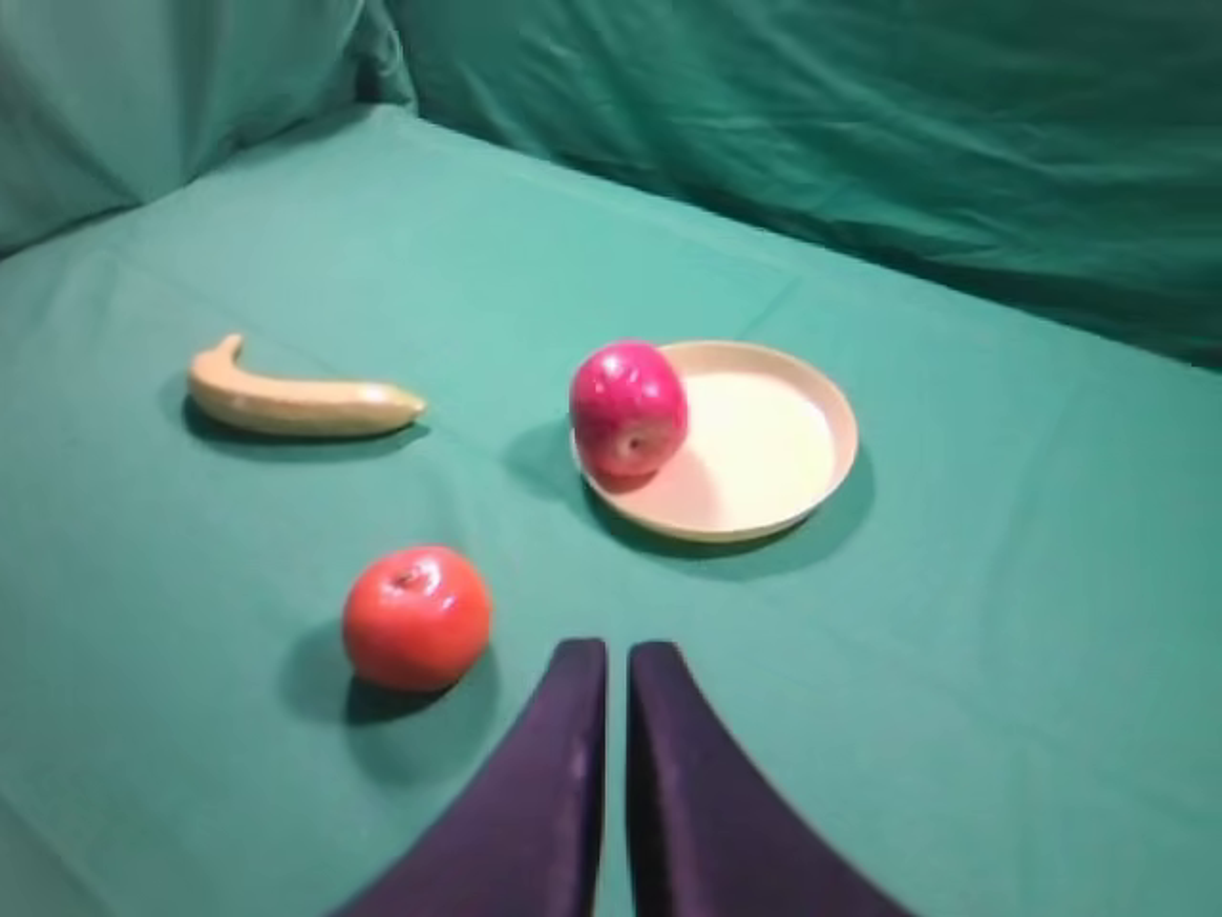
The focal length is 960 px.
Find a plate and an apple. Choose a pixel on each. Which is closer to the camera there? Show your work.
Plate: pixel (770, 447), depth ≈ 63.6 cm
Apple: pixel (625, 396), depth ≈ 56.8 cm
Compare the depths: 56.8 < 63.6
Answer: apple
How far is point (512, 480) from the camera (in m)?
0.623
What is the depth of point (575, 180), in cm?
93.1
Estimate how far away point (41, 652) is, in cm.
53.2
